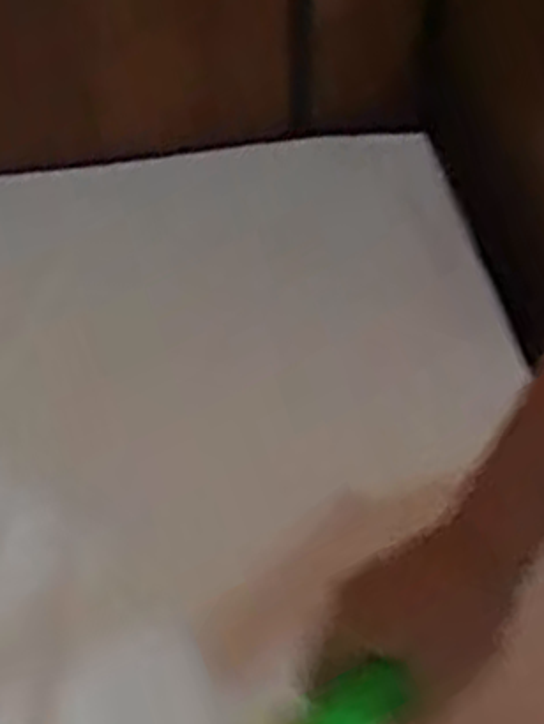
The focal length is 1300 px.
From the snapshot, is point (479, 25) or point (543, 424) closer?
point (543, 424)

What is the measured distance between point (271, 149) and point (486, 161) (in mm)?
195

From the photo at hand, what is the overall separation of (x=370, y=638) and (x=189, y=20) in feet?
2.17

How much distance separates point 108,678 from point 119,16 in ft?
1.82

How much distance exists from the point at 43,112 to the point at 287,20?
0.24 meters

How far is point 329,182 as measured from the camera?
1.13 meters

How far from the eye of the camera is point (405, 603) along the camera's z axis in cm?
59.2

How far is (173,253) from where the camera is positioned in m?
1.07

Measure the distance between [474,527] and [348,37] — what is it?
699 millimetres

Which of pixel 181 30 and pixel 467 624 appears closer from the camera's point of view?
pixel 467 624

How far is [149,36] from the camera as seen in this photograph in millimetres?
1075

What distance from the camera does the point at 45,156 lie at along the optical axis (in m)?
1.14

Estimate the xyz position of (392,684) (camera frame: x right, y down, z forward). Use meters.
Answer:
(0.053, 0.142, 0.587)

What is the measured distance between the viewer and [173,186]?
45.28 inches

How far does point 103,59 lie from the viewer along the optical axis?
42.19 inches

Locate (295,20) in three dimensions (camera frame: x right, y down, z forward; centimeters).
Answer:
(2.2, -31.0, 117.3)

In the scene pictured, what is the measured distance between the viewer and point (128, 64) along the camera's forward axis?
3.580ft

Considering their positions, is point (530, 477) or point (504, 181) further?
point (504, 181)

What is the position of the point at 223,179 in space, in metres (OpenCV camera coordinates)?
(-0.043, -0.162, 1.145)

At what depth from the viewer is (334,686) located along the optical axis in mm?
588

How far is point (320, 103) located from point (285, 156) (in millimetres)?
88
